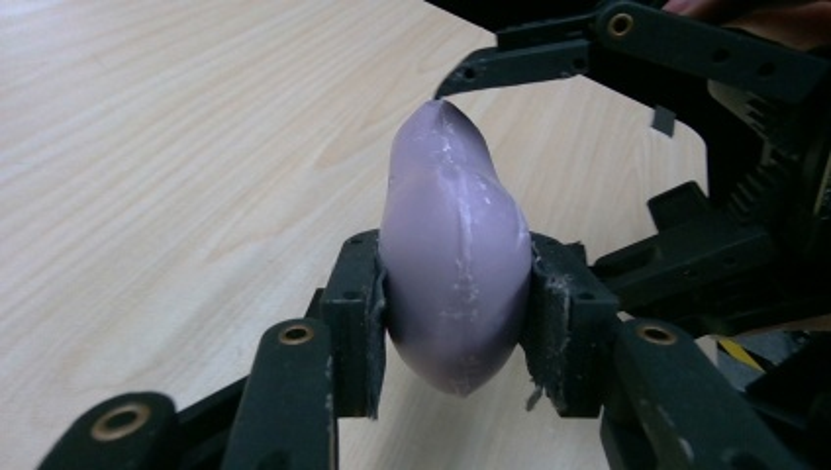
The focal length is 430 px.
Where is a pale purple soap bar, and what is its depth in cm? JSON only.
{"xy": [455, 261], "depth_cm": 7.9}
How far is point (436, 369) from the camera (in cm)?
8.7
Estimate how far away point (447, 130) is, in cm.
11.4
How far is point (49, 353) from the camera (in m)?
0.163
